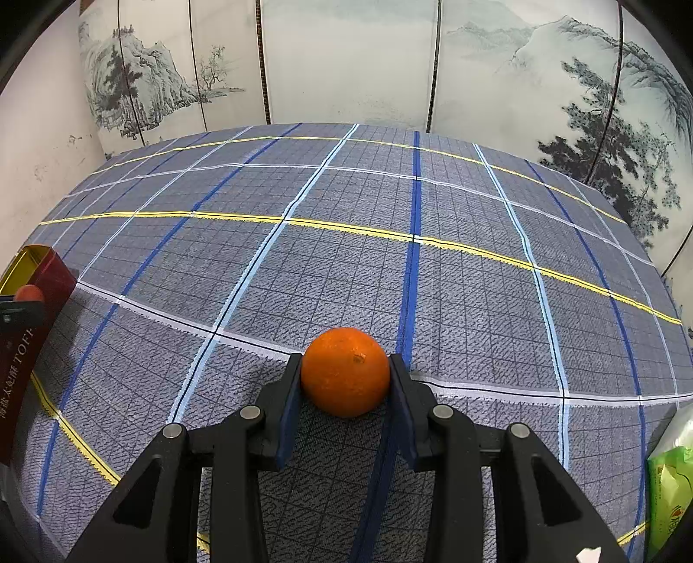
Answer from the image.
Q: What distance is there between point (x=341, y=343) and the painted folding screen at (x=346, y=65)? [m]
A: 0.771m
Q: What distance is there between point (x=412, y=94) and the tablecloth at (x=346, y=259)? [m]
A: 0.673m
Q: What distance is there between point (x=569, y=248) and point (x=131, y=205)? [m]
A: 0.516m
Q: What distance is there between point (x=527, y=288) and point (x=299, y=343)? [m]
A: 0.161m
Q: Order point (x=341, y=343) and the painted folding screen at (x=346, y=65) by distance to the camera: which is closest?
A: point (x=341, y=343)
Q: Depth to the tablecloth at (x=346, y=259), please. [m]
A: 0.176m
